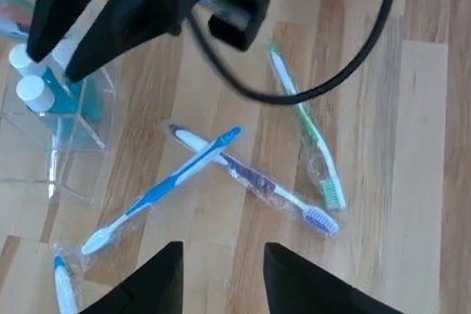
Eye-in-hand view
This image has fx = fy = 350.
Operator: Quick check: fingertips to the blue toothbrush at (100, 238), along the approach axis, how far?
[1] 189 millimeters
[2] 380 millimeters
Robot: 1
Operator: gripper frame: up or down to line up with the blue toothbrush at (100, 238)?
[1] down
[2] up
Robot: 1
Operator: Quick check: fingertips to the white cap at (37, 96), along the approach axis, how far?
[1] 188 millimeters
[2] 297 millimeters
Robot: 1
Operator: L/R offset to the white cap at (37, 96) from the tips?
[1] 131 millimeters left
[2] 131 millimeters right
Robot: 1
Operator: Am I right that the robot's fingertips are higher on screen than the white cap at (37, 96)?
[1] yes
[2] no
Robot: 2
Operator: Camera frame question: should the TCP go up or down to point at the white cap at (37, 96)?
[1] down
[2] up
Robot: 2
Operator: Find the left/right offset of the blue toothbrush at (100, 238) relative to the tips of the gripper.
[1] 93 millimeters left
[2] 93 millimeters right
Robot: 1
